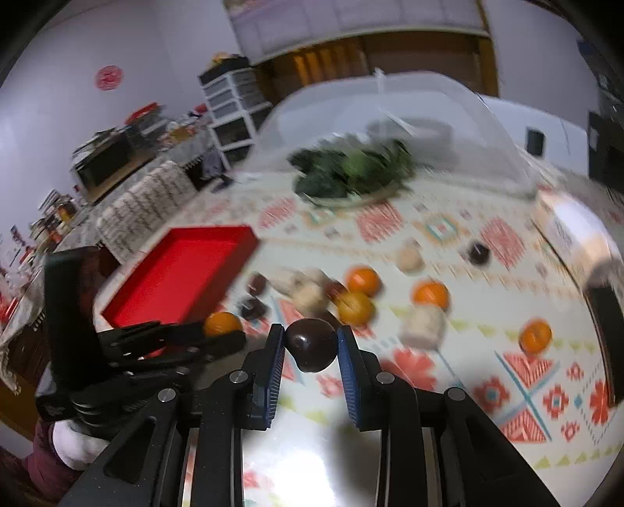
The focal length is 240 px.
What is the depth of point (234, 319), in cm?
19.1
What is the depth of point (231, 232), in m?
0.367
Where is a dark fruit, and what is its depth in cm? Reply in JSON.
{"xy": [312, 343], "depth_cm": 10.9}
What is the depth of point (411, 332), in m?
0.174
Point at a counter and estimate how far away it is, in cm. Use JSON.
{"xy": [448, 242], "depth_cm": 26.7}
